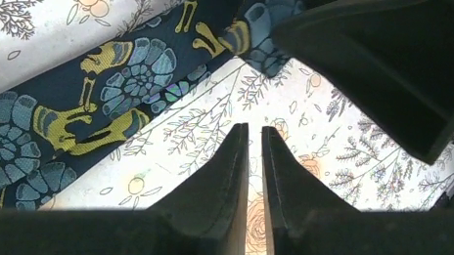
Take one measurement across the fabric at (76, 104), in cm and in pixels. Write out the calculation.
Actual span ≈ 4.5 cm
Edge pixels: (56, 67), (104, 154)
Span in pixels = √((104 − 56)² + (154 − 67)²) = 99 px
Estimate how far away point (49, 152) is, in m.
0.173
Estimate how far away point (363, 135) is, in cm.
31.1
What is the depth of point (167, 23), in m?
0.200
